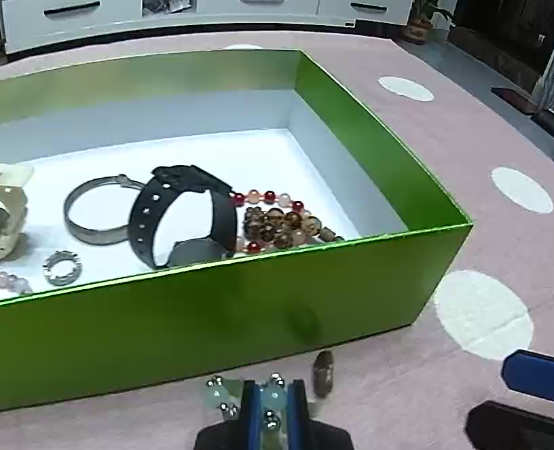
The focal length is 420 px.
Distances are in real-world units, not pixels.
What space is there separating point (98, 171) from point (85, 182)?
21 mm

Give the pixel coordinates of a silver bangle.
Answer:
[98, 212]

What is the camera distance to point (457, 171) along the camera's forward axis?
0.349 meters

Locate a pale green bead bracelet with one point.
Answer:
[227,395]

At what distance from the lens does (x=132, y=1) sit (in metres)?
1.508

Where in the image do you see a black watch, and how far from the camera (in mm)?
(182, 215), 251 mm

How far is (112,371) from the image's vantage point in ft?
0.490

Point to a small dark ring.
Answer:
[324,375]

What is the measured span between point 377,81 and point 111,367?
450 millimetres

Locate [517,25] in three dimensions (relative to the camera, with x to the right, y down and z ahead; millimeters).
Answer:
(1664, -1469, 2341)

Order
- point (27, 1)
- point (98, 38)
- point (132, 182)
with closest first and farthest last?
point (132, 182) < point (27, 1) < point (98, 38)

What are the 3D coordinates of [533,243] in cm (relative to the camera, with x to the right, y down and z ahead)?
(20.6, 0.8, 29.2)

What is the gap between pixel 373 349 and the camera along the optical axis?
200 mm

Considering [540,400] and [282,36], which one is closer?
[540,400]

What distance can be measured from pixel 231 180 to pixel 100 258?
10.6cm

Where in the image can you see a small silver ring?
(63,267)

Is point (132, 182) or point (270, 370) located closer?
point (270, 370)

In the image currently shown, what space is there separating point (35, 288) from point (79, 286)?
0.351ft

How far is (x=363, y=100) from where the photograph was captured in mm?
427

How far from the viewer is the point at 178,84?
287mm

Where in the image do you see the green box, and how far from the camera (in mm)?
(148, 331), 139 mm

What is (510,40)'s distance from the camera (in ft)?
7.923

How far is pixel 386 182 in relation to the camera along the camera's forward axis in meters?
0.223
